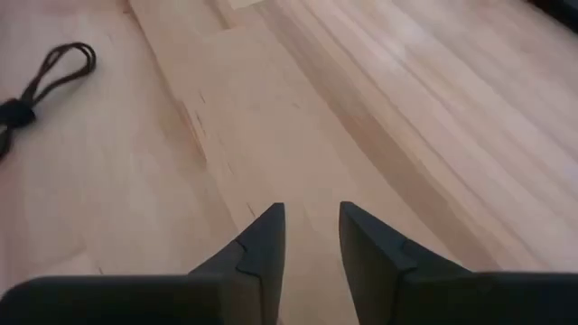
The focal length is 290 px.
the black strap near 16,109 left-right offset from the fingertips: 22.4cm left
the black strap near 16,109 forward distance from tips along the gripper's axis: 13.4cm
